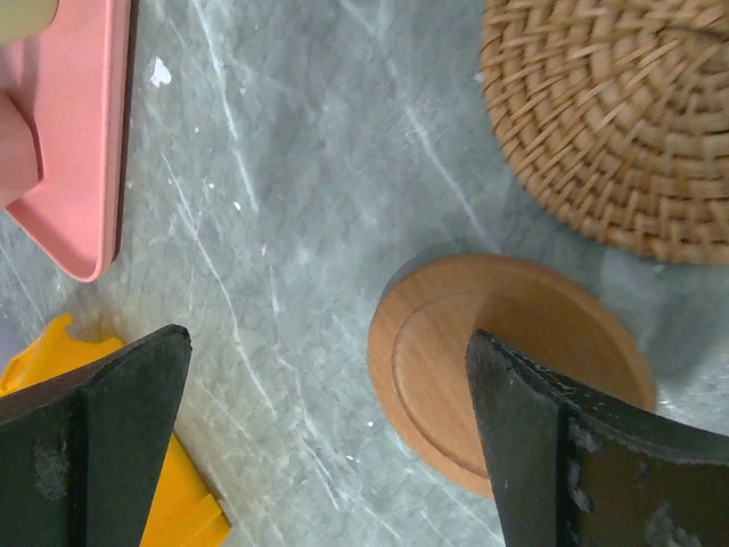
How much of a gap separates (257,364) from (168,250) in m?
0.072

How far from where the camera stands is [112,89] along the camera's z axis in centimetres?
19.9

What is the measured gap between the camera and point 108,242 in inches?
9.81

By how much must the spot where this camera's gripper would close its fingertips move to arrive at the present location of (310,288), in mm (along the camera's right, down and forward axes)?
(-9, -12, 45)

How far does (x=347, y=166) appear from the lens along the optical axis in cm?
16.4

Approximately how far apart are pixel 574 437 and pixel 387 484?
0.150 meters

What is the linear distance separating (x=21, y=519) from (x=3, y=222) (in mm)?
345

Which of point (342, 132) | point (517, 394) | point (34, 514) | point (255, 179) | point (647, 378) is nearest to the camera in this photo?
point (34, 514)

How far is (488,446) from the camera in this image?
126mm

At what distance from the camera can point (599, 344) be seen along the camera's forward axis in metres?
0.123

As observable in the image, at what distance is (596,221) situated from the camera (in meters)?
0.124

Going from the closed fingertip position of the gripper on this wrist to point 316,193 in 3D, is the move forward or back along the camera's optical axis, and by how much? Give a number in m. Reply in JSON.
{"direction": "forward", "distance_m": 0.026}

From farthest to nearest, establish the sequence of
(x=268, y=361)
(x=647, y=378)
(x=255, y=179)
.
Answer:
(x=268, y=361) → (x=255, y=179) → (x=647, y=378)

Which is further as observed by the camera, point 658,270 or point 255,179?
point 255,179

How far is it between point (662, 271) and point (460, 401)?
0.072 meters

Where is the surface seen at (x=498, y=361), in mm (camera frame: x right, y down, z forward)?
(32, 21, 119)

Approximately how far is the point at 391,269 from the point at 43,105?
8.38 inches

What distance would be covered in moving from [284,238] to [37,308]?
27.9 cm

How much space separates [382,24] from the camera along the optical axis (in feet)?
0.458

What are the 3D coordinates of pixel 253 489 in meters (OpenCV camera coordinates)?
(-0.064, 0.124, 0.279)

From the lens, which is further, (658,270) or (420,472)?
(420,472)

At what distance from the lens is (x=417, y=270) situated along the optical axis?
0.510ft

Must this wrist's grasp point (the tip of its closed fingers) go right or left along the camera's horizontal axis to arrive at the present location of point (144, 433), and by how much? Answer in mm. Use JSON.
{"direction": "left", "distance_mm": 41}

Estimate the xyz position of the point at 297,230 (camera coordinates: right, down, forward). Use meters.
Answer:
(-0.025, -0.016, 0.186)

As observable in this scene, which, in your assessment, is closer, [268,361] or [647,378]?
[647,378]

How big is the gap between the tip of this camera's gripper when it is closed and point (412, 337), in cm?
3.3

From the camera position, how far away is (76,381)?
3.74 inches
